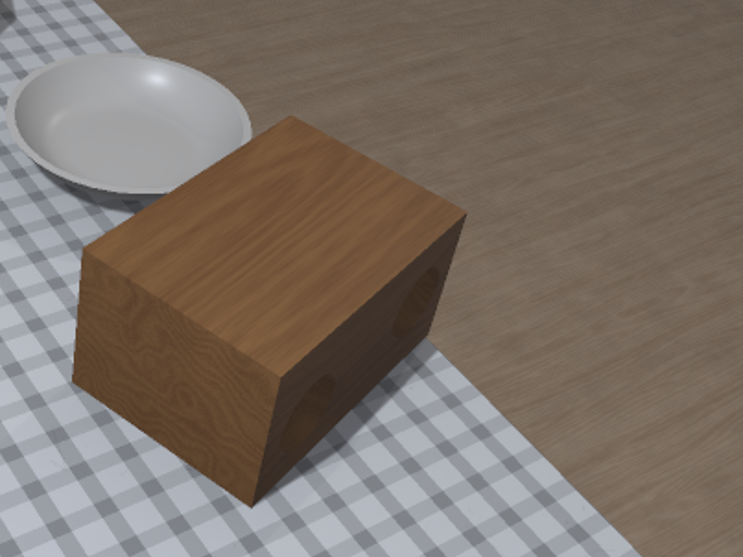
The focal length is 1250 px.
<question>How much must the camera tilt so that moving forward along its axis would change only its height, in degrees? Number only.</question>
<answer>50</answer>
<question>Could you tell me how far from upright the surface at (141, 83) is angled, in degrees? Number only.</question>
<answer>47</answer>
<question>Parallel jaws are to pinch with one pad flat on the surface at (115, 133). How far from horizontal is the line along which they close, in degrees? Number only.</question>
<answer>90</answer>
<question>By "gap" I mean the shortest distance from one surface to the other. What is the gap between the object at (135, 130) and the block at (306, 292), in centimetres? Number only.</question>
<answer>2</answer>
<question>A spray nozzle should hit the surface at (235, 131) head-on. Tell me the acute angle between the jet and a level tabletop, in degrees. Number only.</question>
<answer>40</answer>
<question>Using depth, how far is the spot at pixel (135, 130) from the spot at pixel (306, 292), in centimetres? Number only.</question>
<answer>15</answer>
